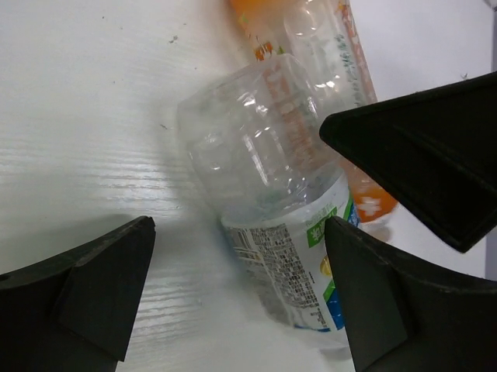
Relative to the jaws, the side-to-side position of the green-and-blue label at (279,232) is 1.9 cm to the right.
